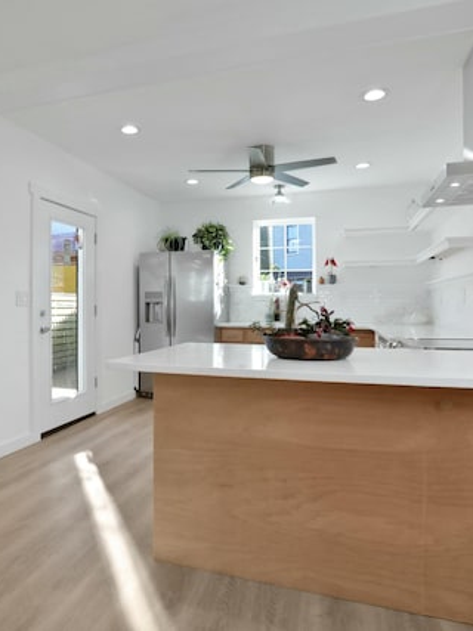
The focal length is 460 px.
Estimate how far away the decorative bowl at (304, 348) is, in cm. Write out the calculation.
Opposite edges: (265, 345), (355, 345)
Physical size ≈ 36.0 cm
Apparent size = 355 - 265 = 90 px
Depth = focal length · physical size / apparent size = 460 · 36.0 / 90 = 184.0 cm
